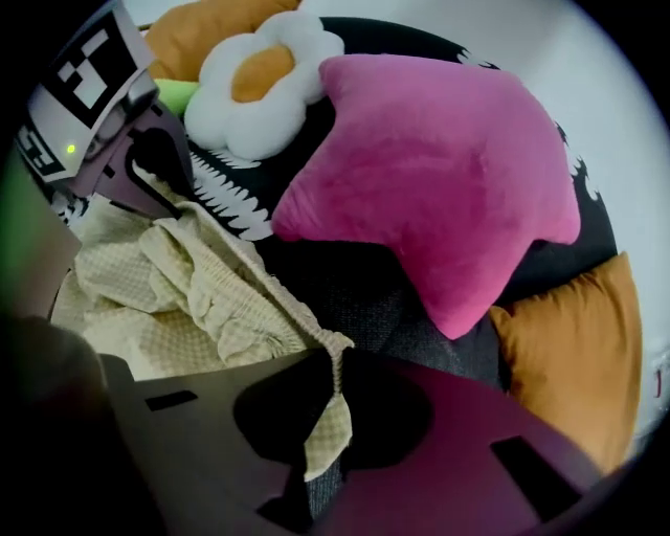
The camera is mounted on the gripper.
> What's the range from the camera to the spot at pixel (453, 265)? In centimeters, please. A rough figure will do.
It's about 11cm away.
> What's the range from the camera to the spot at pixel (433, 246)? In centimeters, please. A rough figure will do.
It's about 11cm away.
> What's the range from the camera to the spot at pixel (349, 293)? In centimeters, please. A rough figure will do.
It's about 14cm away.
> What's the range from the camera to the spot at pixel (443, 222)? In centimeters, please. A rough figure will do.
It's about 10cm away.
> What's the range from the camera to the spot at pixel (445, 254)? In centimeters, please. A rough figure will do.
It's about 11cm away.
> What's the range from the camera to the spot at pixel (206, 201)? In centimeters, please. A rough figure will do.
It's about 18cm away.
